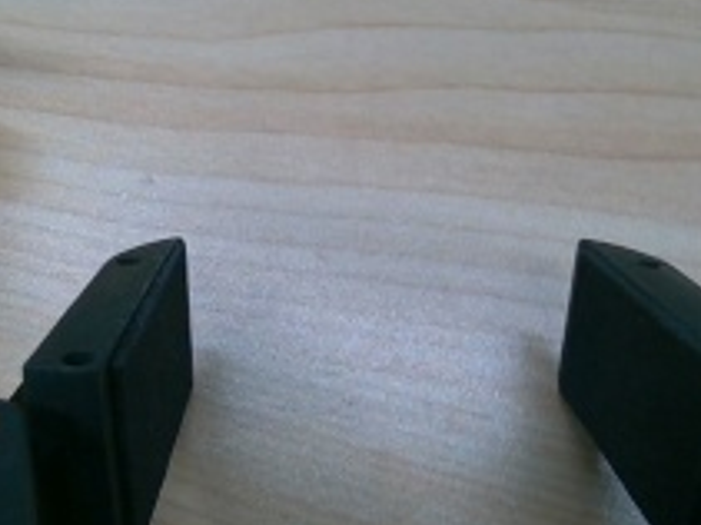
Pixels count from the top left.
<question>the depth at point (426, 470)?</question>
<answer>Close to 10.7 centimetres.</answer>
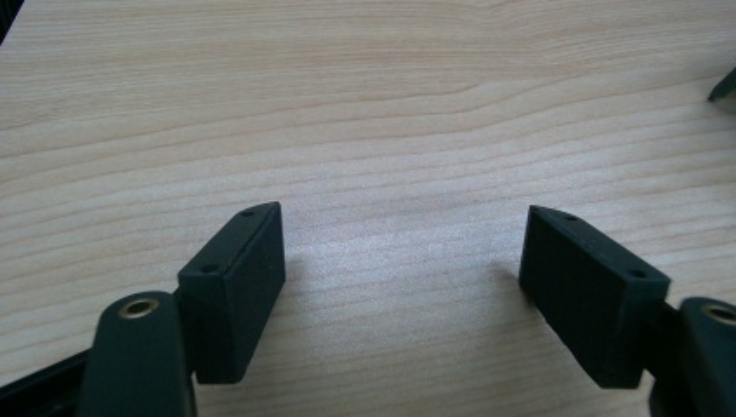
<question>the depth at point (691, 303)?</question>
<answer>Close to 6.3 centimetres.</answer>
